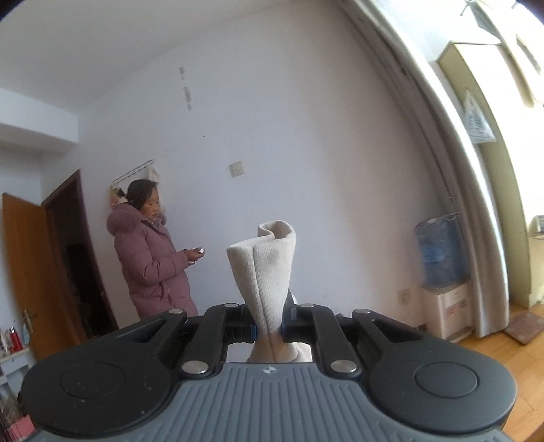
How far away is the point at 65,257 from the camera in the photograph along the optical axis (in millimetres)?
2038

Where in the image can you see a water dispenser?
(442,272)

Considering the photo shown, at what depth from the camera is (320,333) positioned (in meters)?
0.077

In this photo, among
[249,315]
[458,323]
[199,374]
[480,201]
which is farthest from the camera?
[458,323]

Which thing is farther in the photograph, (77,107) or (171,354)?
(77,107)

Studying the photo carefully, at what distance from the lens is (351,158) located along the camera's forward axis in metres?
1.432

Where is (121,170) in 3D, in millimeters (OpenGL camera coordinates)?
(-1161, 497, -1722)

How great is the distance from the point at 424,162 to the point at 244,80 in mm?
1299

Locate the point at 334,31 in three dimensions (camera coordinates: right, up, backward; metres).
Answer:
(0.474, 1.477, -1.375)

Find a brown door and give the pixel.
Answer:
(30,272)

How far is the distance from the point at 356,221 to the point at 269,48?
135.0 cm

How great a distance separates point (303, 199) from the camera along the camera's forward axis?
1500 mm

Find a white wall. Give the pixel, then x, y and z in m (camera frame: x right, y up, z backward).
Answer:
(306, 169), at (0.221, 0.385, -1.490)

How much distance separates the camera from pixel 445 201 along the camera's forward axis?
1.128 meters

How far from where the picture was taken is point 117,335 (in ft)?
0.216

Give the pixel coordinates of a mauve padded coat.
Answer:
[149, 268]

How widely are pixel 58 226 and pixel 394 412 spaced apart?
2.998 metres

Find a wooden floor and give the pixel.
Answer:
(510, 346)

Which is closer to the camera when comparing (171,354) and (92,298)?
(171,354)

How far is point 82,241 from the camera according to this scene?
6.298ft

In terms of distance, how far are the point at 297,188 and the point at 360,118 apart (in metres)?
0.606

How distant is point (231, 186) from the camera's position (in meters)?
1.575
